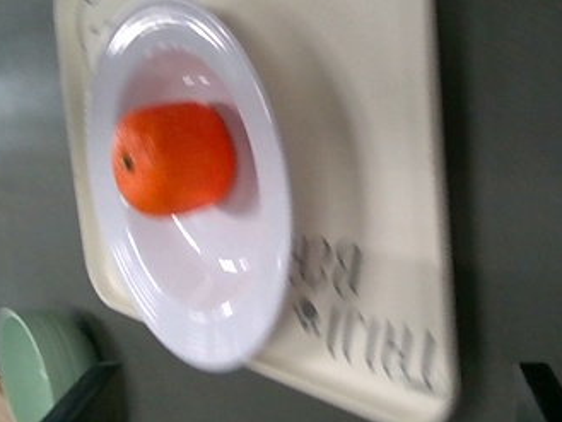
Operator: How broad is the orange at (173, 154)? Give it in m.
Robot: Roughly 0.067 metres.
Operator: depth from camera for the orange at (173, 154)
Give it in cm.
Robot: Roughly 36.0 centimetres.
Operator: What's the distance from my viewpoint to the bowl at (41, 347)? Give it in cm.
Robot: Roughly 56.0 centimetres.
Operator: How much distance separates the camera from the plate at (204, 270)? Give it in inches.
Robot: Roughly 17.2 inches.
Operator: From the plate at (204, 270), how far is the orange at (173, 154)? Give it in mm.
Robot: Roughly 109 millimetres.
